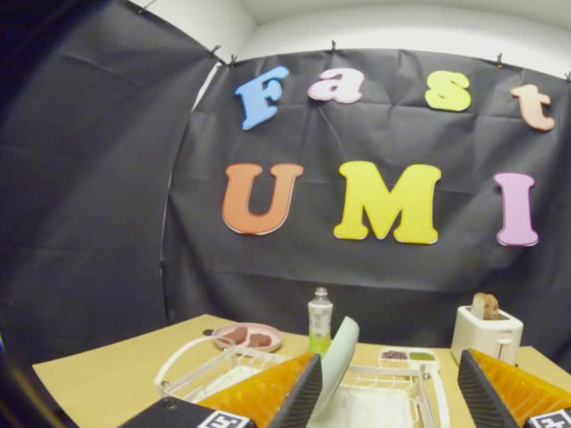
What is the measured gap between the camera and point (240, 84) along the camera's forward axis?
49.60 inches

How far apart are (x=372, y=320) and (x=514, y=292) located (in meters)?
0.508

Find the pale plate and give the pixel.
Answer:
[339,360]

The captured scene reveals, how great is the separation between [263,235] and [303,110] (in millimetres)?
593

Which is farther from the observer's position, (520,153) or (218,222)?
(218,222)

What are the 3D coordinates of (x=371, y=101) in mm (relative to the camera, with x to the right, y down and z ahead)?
(298, -527, 996)

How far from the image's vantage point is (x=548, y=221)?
2.097 ft

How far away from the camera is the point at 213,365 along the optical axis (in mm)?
457

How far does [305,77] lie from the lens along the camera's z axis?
44.93 inches

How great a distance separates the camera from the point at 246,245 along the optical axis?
105.8cm

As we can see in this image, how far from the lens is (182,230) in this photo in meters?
1.142

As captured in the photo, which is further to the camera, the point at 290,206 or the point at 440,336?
the point at 290,206

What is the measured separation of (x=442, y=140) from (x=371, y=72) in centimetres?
49.1

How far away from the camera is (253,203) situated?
1.087m

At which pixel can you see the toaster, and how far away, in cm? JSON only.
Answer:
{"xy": [486, 334], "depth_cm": 40.8}

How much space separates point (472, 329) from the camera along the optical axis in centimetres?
46.1

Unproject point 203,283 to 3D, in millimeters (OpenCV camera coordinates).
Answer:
(-363, 305, 1097)

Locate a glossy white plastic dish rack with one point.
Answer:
(438, 412)

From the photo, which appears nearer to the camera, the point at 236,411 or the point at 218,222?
the point at 236,411

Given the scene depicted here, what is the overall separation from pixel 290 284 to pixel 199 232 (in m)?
0.458
